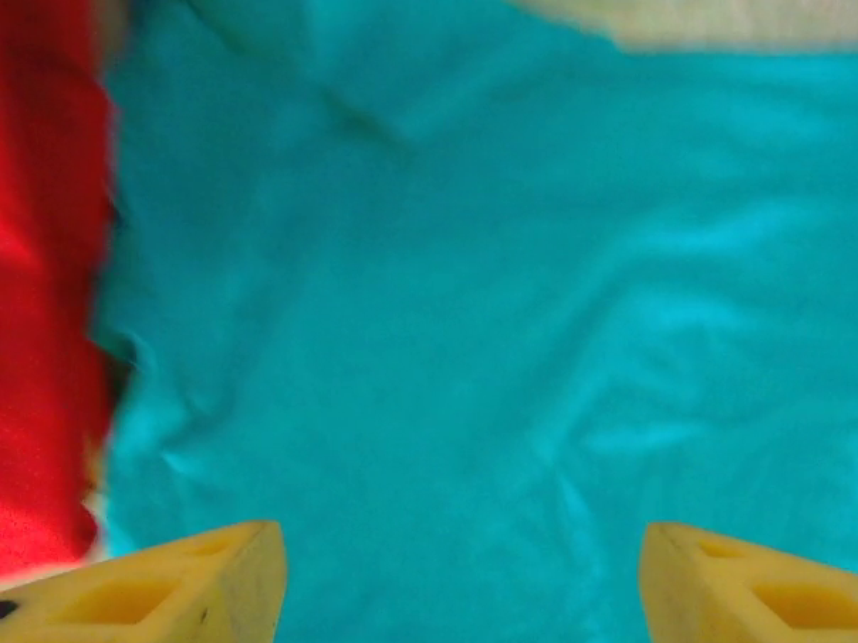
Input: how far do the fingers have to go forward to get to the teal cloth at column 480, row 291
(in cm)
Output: About 15.0 cm along the axis.
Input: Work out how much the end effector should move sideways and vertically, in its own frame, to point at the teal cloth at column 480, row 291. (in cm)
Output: Shift 0.7 cm right and 2.6 cm down.
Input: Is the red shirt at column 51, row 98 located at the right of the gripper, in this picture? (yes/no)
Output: No.
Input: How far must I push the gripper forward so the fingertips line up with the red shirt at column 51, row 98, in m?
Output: 0.085 m more.
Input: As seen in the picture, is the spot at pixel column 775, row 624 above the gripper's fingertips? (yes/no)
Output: No.
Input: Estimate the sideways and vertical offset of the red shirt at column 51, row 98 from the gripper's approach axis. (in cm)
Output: Move 10.7 cm left and 5.7 cm up.
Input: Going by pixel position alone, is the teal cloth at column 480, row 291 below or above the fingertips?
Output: The teal cloth at column 480, row 291 appears above the fingertips in the shot.
